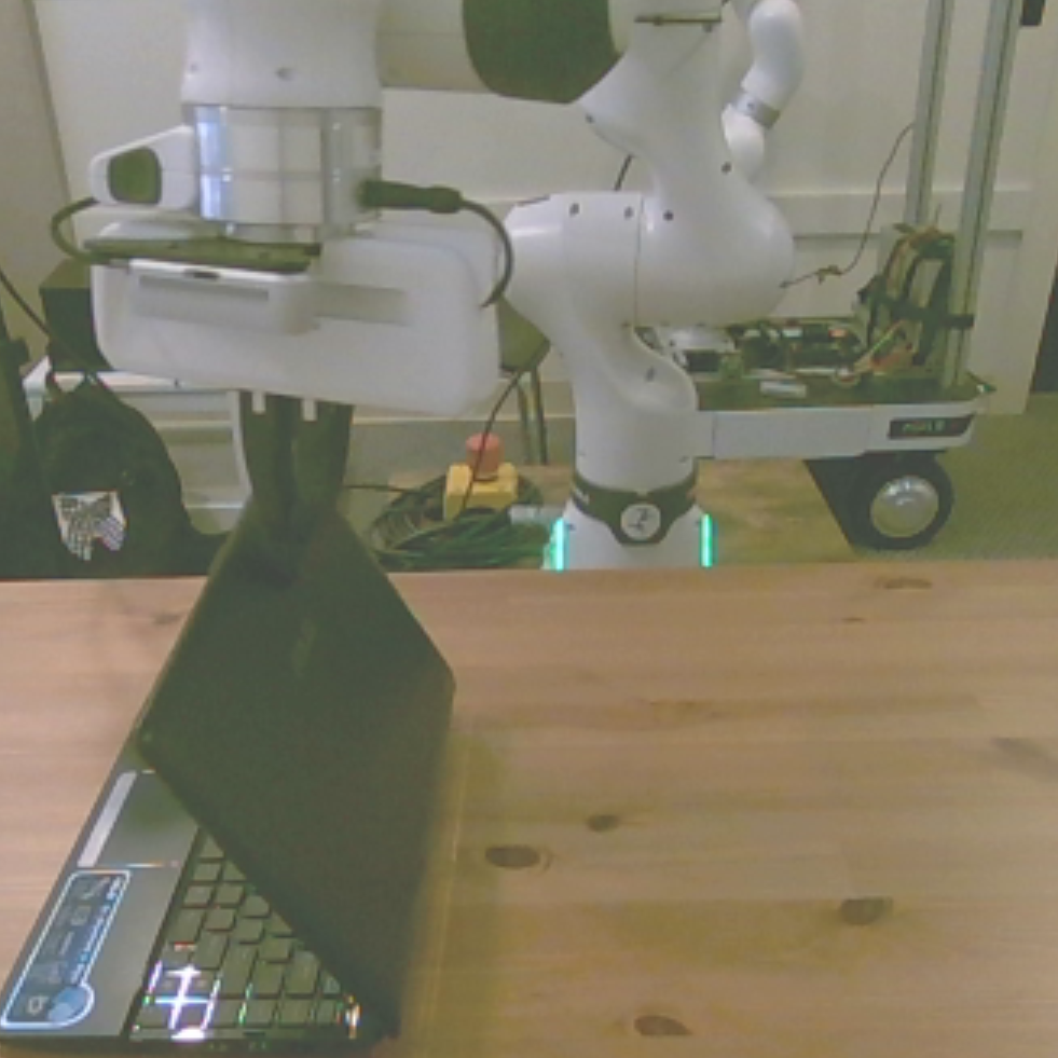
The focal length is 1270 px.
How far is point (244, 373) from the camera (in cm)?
59.1
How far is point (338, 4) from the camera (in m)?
0.502
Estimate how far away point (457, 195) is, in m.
0.531
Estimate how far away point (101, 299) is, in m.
0.601
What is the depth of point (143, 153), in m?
0.548
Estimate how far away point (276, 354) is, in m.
0.580
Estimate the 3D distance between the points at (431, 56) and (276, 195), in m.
0.109
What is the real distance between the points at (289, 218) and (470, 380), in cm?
10.0
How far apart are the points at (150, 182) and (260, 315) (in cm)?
7.2
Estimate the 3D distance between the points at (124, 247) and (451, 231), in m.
0.157
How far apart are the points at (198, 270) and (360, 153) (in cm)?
9.8
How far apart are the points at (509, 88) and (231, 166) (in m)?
0.139
